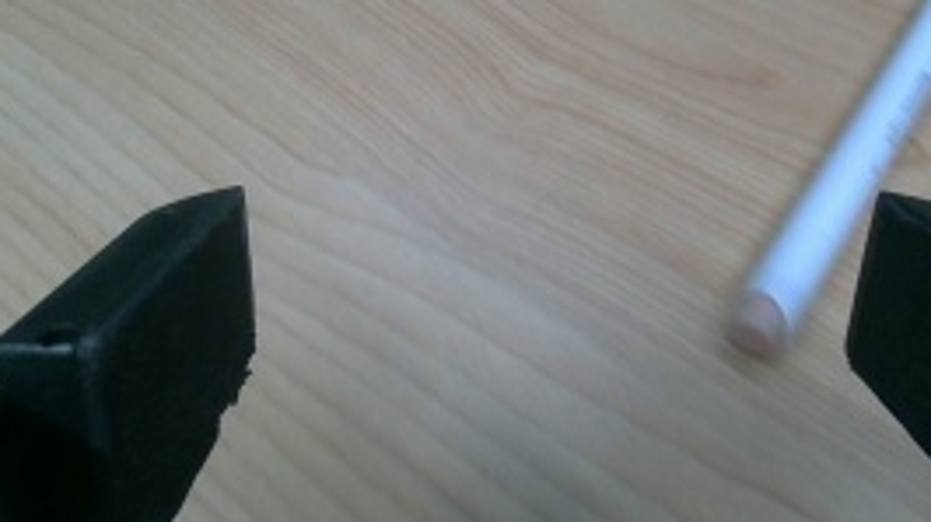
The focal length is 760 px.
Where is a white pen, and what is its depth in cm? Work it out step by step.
Position in the image: (866, 148)
Endpoints: (837, 137), (889, 166)
Span in the image = √((889 - 837)² + (166 - 137)²) = 60 px
Actual span ≈ 1.3 cm
Distance = focal length × actual span / span in the image = 760 × 1.3 / 60 = 16.5 cm
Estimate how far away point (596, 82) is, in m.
0.202
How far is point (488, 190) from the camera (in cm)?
18.1
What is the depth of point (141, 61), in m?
0.209
